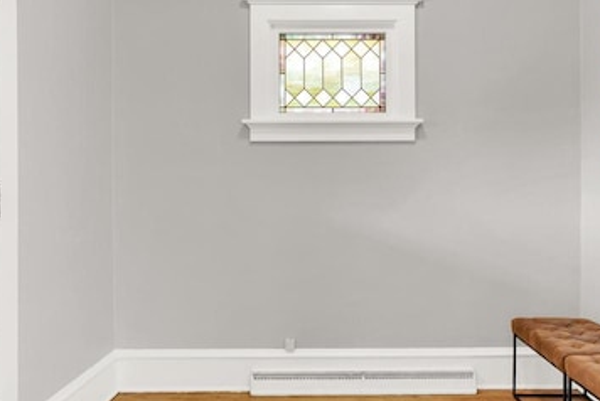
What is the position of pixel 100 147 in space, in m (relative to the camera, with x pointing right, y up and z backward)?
(-1.07, 0.29, -3.24)

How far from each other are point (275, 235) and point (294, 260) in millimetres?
180

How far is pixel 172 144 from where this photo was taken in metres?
3.42

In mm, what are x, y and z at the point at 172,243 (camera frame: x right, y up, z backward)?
(-723, -246, -3432)

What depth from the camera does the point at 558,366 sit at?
253 cm

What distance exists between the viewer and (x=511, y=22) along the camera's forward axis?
11.0ft

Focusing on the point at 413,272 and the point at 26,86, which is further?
the point at 413,272

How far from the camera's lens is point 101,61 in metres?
3.26

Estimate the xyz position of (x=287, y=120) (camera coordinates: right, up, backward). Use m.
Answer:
(-0.07, 0.45, -3.32)

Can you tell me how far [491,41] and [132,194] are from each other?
2233mm

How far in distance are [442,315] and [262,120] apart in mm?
1518

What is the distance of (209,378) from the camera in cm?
341

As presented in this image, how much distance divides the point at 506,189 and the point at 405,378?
1.21 meters

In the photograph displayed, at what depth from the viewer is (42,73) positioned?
102 inches

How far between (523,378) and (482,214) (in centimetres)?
96

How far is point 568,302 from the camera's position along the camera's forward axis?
11.0 feet

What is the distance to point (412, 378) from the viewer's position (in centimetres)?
329

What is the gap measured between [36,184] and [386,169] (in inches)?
71.4

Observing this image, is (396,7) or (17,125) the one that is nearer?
(17,125)

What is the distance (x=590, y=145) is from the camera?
321 cm
